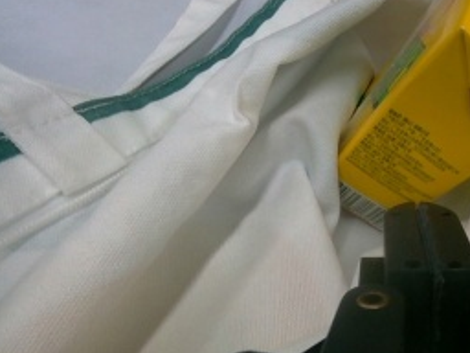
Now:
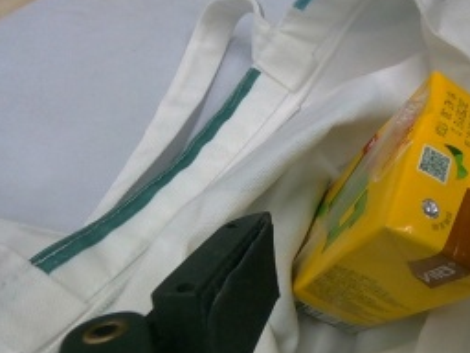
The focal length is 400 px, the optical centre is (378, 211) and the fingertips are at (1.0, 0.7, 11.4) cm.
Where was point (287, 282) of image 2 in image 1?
[332, 155]
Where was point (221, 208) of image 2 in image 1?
[277, 53]
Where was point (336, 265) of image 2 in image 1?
[391, 110]
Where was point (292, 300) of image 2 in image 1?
[336, 175]
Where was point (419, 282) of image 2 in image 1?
out of view
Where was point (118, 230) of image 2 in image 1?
[156, 103]
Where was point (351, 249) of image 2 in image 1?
[415, 76]
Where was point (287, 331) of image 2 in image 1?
[330, 204]
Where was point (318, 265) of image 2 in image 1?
[370, 120]
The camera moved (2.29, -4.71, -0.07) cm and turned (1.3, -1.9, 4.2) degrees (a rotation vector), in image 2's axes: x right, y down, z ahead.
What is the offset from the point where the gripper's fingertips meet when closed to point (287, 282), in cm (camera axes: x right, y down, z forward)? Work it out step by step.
Match in image 1: (332, 155)
Lens distortion: small
With the camera's turn undone = (332, 155) rotated by (-1.3, 1.9, -4.2) degrees = (342, 167)
Shift in y = 167 − 282 = -115 px
Pixels from centre = 167 − 211 = -44 px
Depth = (focal length × move down − pixels from centre × move ahead) / shift = (400 × (-4.71) − (-44) × (-0.07)) / (-115) = (-1884 − 3.08) / (-115) = -1887.08 / (-115) = 16.4 cm
Right of the camera = (x − centre x) × depth / focal length = (287 − 378) × 16.4 / 400 = -3.7 cm
Down from the camera = (y − centre y) × depth / focal length = (282 − 211) × 16.4 / 400 = 2.9 cm
From the fingertips = (right, down, depth) − fingertips = (-3.7, 2.9, 16.4) − (1.0, 0.7, 11.4) = (-4.7, 2.2, 5.0) cm
Between the fingers? no
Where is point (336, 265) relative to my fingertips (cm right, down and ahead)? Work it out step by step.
Match in image 1: (391, 110)
Lens distortion: small
With the camera's turn undone = (391, 110) rotated by (-1.3, 1.9, -4.2) degrees = (397, 118)
Shift in y = 118 − 265 = -147 px
Pixels from centre = 118 − 211 = -93 px
Depth = (focal length × move down − pixels from centre × move ahead) / shift = (400 × (-4.71) − (-93) × (-0.07)) / (-147) = (-1884 − 6.51) / (-147) = -1890.51 / (-147) = 12.9 cm
Right of the camera = (x − centre x) × depth / focal length = (336 − 378) × 12.9 / 400 = -1.4 cm
Down from the camera = (y − centre y) × depth / focal length = (265 − 211) × 12.9 / 400 = 1.7 cm
From the fingertips = (right, down, depth) − fingertips = (-1.4, 1.7, 12.9) − (1.0, 0.7, 11.4) = (-2.4, 1.0, 1.5) cm
Between the fingers? maybe
